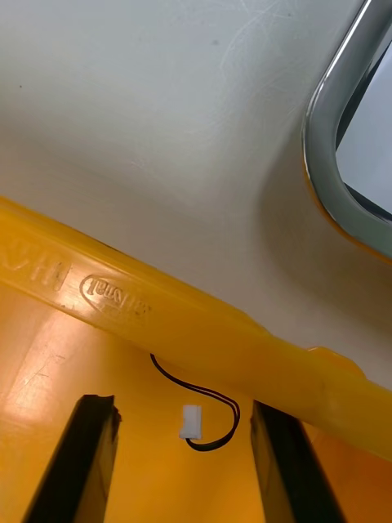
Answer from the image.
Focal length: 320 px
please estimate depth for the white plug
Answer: 146 millimeters
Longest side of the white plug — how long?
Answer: 17 millimeters
